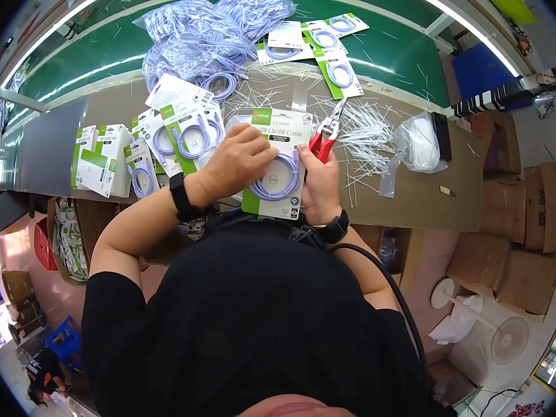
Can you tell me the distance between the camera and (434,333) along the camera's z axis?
1.389 m

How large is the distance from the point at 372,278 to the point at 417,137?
16.19 inches

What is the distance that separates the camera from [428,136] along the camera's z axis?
20.15 inches

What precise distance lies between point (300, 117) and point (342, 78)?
1.052 feet

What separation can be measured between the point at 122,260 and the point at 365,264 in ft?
1.247

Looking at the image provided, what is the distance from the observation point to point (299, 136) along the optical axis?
0.332m

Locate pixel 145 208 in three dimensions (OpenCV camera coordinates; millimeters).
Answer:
(-192, -1, 265)

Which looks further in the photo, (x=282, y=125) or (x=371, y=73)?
(x=371, y=73)

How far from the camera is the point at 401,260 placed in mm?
1036

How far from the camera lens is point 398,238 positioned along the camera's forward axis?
1074mm

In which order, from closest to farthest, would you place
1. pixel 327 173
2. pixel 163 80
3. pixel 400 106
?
pixel 327 173 < pixel 163 80 < pixel 400 106

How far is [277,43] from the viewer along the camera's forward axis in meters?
0.469

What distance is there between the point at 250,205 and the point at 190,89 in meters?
0.347

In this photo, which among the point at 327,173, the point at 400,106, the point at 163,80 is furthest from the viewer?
the point at 400,106

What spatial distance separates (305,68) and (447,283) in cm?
190.4

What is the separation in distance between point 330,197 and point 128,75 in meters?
0.742

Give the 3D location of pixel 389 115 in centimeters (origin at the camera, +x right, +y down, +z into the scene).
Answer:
(33.3, -28.3, 53.5)

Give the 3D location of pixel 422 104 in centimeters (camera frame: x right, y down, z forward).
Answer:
(48.9, -36.1, 54.2)

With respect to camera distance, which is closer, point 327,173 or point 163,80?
point 327,173

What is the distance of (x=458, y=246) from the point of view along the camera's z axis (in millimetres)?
1278

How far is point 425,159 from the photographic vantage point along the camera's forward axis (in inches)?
20.73

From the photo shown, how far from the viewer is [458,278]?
1.250 metres

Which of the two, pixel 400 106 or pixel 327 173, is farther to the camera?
pixel 400 106
